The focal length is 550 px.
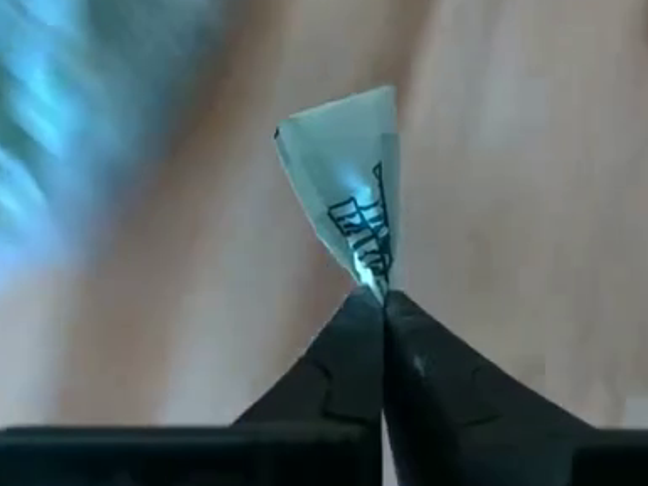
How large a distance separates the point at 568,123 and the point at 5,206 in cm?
16.4

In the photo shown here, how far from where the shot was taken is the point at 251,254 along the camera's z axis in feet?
0.50

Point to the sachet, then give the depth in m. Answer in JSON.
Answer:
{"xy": [374, 279], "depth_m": 0.104}

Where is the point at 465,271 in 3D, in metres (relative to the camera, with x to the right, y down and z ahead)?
(0.037, 0.007, 0.144)

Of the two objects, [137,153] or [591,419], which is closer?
[591,419]

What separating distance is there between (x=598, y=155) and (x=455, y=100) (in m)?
0.04

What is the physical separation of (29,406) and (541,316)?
5.84 inches

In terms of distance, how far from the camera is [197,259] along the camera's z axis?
0.513 feet

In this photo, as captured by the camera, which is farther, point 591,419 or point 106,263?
point 106,263

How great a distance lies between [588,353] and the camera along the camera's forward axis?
138 millimetres

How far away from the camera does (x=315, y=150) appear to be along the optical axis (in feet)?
0.35

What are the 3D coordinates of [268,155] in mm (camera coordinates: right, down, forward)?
(-16, -25, 153)

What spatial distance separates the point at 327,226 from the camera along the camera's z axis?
10.6cm

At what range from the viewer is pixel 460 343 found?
0.08 m

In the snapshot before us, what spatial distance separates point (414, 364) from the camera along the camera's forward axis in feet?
0.25

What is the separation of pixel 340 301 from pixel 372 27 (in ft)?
0.25

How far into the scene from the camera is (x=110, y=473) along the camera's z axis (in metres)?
0.04
